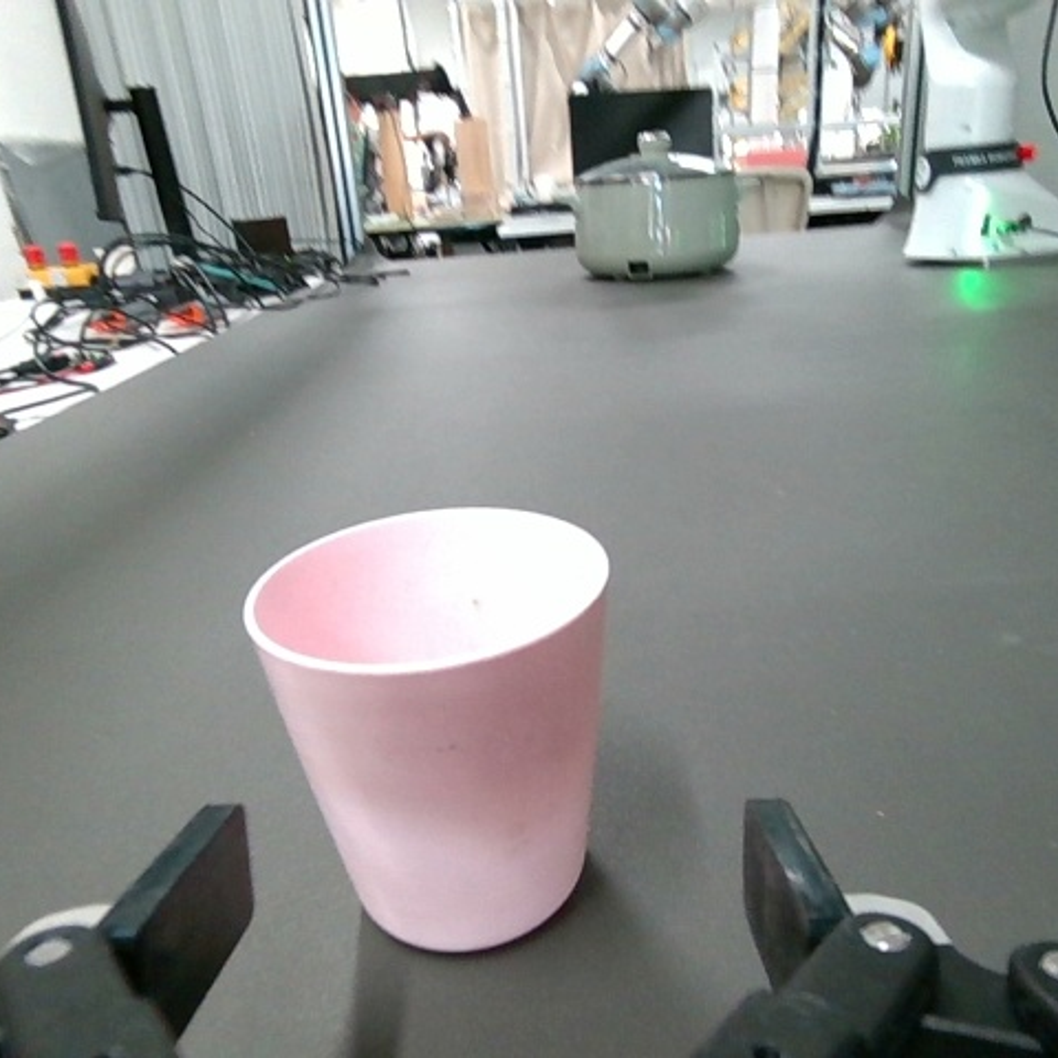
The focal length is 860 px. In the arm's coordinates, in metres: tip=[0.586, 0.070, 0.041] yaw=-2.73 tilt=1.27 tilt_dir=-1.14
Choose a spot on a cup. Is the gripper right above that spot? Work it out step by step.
Cup: pixel (430, 719)
Where the gripper would land: (502, 860)
Gap right in the picture ≈ -0.009 m
Gap up in the picture ≈ 0.000 m
Picture right, in the arm's axes = (cos(yaw), sin(yaw)) = (cos(-2.73), sin(-2.73)) = (-0.916, -0.400)
Picture up, in the arm's axes = (-sin(yaw), cos(yaw)) = (0.400, -0.916)
Move = gap right × picture right + gap up × picture up = -0.009 × (-0.916, -0.400) + 0.000 × (0.400, -0.916) = (0.008, 0.004) m
Target = tip + move = (0.586, 0.070) + (0.008, 0.004) = (0.594, 0.074) m
Length of the move = √(0.008² + 0.004²) = 0.009 m
Lined up (within 0.02 m)? 0.009 < 0.02, so yes
